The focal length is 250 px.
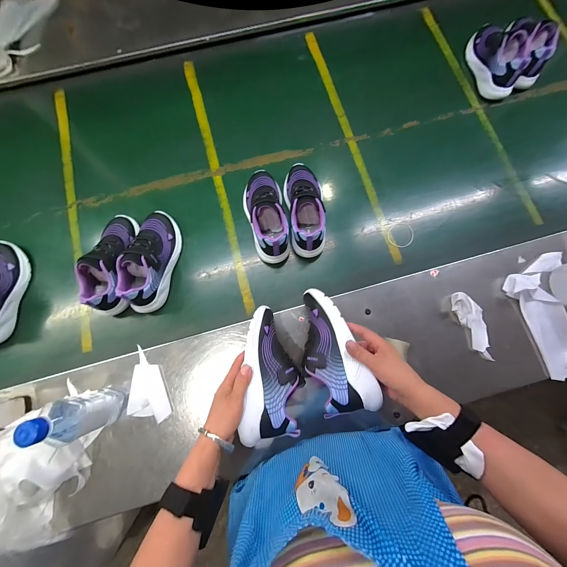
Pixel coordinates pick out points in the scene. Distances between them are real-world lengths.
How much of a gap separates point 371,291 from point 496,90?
607 mm

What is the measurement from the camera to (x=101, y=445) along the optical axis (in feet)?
1.50

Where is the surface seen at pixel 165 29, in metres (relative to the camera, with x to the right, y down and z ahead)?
(-0.318, -0.687, 0.675)

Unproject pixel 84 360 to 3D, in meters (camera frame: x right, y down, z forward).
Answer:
(-0.415, 0.160, 0.520)

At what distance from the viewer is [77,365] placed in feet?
1.70

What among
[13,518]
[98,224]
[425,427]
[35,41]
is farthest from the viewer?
[35,41]

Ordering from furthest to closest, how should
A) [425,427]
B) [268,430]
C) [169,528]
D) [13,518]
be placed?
[13,518] > [268,430] > [425,427] > [169,528]

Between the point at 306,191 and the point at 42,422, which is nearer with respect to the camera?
the point at 42,422

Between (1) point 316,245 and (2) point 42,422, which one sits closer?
(2) point 42,422

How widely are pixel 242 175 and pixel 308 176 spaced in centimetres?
16.5

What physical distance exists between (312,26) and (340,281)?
0.73 metres

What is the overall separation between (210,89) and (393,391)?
820 millimetres

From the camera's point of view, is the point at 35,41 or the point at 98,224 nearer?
the point at 98,224

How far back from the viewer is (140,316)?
55.2 cm

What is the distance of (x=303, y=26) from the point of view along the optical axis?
2.297 ft

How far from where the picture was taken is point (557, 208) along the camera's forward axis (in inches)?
23.07

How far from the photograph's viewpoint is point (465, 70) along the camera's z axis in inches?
26.45

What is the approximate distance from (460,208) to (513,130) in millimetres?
566

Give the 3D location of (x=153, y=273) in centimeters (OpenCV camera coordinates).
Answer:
(-25.5, -2.0, 49.0)

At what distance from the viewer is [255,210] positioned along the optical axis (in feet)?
1.62

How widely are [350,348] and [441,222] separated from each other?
0.42 m

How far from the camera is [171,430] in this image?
466 mm

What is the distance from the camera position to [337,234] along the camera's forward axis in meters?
0.60
